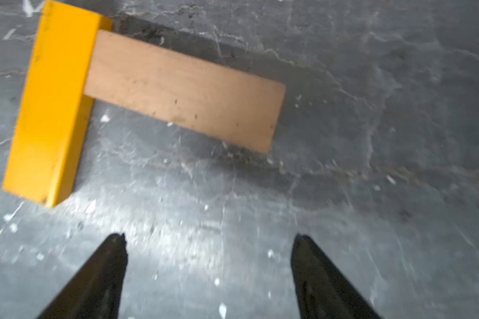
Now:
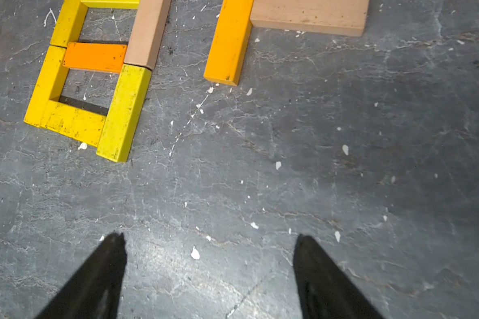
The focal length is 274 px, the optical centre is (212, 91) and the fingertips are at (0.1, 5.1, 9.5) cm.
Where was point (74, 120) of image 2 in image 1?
out of view
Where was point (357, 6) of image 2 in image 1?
[262, 112]
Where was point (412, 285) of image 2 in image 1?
out of view
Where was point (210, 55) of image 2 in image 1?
[14, 149]
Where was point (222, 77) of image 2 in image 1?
[35, 196]
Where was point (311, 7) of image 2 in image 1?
[189, 95]
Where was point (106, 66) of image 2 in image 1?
out of view
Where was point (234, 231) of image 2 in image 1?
out of view
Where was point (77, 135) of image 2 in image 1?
out of view
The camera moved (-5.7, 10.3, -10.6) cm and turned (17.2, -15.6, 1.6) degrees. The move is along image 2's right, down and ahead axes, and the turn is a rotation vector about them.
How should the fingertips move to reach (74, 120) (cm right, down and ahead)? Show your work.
Match in image 1: out of view, so can't triangulate
Depth by eye ≈ 29.2 cm
Right of the camera ≈ -14.8 cm
Down from the camera ≈ 2.9 cm
From the fingertips = (right, down, depth) − fingertips = (-14.8, 2.9, 29.2) − (0.1, 5.1, 9.5) = (-14.9, -2.2, 19.7) cm
Is that point where the fingertips would close? no
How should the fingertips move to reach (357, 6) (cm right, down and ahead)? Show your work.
Match in image 1: (262, 112)
Lens distortion: small
Corrected for the turn = (262, 112) rotated by (-17.2, 15.6, -1.6) degrees = (355, 204)
Disparity in y = 204 − 6 = 198 px
Pixels from centre = 204 − 91 = 113 px
Depth = (focal length × move down − pixels from centre × move ahead) / disparity = (274 × 10.3 − 113 × (-10.6)) / 198 = (2822.2 − (-1197.8)) / 198 = 4020 / 198 = 20.3 cm
Right of the camera ≈ 10.8 cm
Down from the camera ≈ -5.9 cm
From the fingertips = (right, down, depth) − fingertips = (10.8, -5.9, 20.3) − (0.1, 5.1, 9.5) = (10.7, -11.0, 10.8) cm
Is that point where the fingertips would close? no
